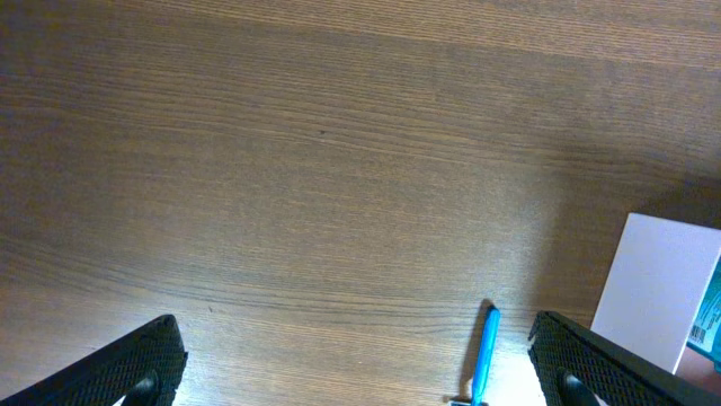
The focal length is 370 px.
Measure how far pixel (611,27) and pixel (652,168) are from each other. In inches, please.
Answer: 5.2
Depth estimate for pixel (625,191), please. In inches, please.
Answer: 13.2
Is pixel (224,281) less than 9 inches from the camera? (yes/no)
Answer: no
